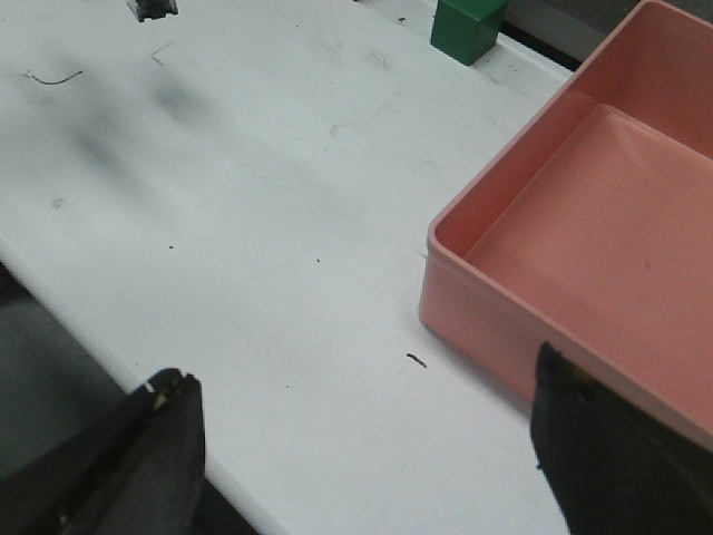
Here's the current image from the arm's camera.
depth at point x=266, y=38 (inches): 21.2
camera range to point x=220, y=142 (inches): 18.2
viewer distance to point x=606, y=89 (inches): 19.0
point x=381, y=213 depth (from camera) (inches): 17.1
